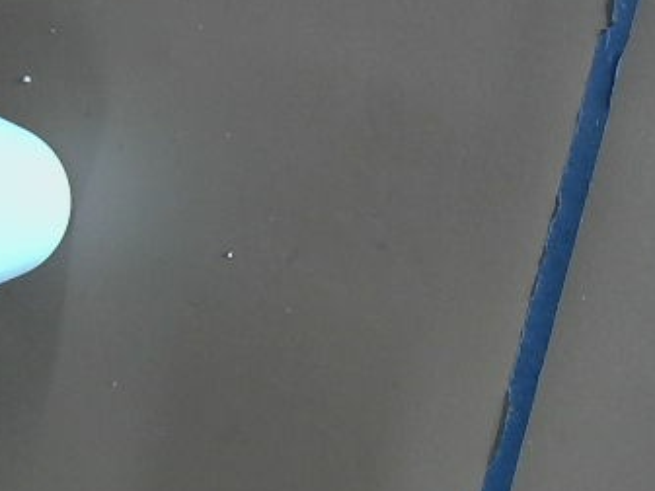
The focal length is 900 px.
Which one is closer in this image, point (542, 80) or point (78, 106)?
point (542, 80)

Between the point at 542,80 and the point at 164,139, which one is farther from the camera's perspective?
the point at 164,139

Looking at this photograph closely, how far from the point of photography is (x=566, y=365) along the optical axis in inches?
12.49

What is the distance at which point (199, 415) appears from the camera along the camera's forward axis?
1.122 feet

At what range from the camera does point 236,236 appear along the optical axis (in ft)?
1.106

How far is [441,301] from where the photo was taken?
12.77 inches

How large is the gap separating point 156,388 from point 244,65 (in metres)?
0.124

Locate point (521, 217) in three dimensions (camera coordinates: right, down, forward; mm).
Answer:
(69, -10, 318)

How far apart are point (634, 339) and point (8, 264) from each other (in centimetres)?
21.5

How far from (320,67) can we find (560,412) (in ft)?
0.499

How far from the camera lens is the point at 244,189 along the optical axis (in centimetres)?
33.6

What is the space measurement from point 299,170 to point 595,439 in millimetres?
145

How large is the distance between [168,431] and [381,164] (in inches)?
5.00

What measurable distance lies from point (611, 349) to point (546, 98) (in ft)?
0.305

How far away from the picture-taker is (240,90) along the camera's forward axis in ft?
1.098

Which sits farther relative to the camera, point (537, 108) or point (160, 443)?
point (160, 443)

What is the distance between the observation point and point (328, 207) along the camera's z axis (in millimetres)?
331

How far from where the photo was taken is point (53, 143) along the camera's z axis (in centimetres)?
34.8

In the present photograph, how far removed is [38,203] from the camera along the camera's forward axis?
12.46 inches

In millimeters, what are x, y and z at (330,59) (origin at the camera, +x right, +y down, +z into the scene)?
(1, -68, 328)

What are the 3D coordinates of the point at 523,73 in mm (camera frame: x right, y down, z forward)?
(70, -62, 316)
